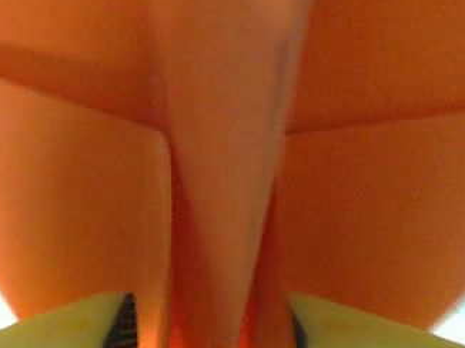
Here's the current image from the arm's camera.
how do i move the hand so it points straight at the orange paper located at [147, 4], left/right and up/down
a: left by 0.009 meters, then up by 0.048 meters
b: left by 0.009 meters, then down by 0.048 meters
a: left by 0.009 meters, then up by 0.048 meters

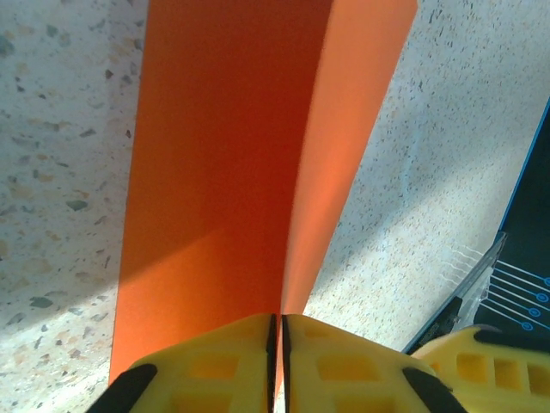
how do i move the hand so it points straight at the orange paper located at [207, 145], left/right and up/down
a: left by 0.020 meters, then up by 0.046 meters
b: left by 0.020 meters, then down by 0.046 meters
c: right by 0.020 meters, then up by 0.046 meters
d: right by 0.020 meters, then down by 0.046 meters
a: left by 0.020 meters, then up by 0.046 meters

